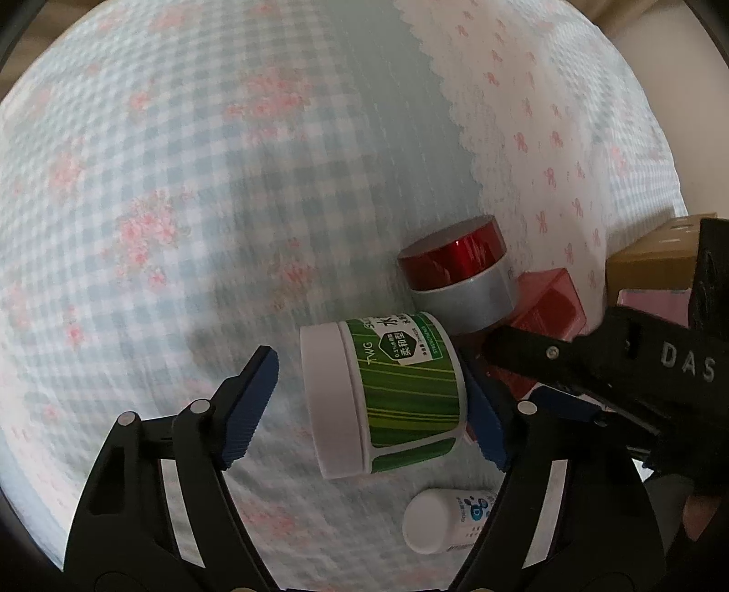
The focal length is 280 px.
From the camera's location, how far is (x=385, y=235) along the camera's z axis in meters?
0.135

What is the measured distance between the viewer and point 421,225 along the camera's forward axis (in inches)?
5.43

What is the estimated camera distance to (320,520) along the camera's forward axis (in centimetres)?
12.7

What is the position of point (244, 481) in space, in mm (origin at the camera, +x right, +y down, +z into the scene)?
(-67, 114, 120)

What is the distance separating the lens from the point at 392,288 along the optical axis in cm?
13.6

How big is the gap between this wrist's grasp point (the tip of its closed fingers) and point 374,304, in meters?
0.026

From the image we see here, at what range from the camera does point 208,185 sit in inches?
4.76

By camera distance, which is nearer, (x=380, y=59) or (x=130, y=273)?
(x=130, y=273)

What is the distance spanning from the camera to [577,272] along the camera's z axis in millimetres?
156

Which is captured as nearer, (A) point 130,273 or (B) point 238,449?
(B) point 238,449

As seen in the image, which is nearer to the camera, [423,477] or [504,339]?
[504,339]

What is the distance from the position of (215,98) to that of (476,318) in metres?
0.183

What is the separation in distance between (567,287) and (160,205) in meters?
0.222

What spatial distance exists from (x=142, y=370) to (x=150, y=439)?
0.250ft

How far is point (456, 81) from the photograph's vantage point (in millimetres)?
144

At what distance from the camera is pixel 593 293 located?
0.160 metres

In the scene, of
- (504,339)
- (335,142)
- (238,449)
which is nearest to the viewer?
(238,449)

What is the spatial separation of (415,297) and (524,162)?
4.84 inches

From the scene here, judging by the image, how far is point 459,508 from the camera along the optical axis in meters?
0.124

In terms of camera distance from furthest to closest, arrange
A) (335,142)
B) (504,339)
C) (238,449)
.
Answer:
(335,142) → (504,339) → (238,449)

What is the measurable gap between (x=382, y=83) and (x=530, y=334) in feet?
0.517

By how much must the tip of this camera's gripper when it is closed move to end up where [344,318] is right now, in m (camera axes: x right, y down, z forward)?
(-0.008, -0.018, 0.001)

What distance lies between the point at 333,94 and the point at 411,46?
7.8 cm

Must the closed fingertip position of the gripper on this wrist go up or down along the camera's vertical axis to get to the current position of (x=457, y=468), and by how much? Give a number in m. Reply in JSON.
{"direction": "down", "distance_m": 0.084}

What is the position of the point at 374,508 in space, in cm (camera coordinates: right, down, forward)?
(0.8, 14.1, 13.2)

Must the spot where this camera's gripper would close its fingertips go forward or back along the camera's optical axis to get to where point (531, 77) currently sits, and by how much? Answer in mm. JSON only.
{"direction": "forward", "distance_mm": 24}

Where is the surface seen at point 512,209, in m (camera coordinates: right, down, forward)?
(0.092, -0.045, 0.147)
